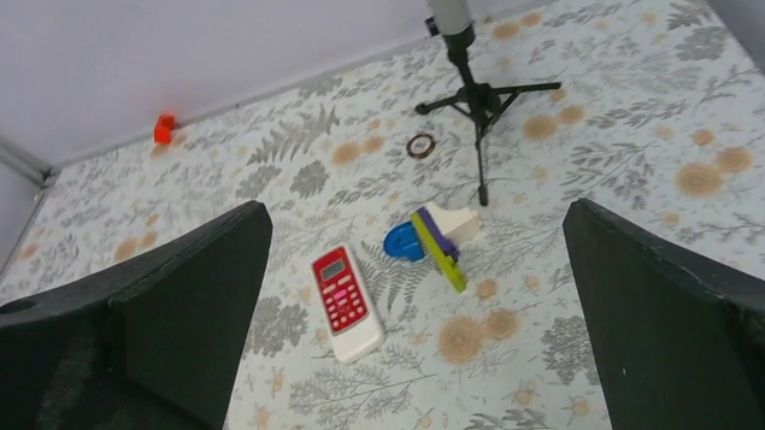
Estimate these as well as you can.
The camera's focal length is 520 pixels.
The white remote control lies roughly 17.0 inches from the fingertips.
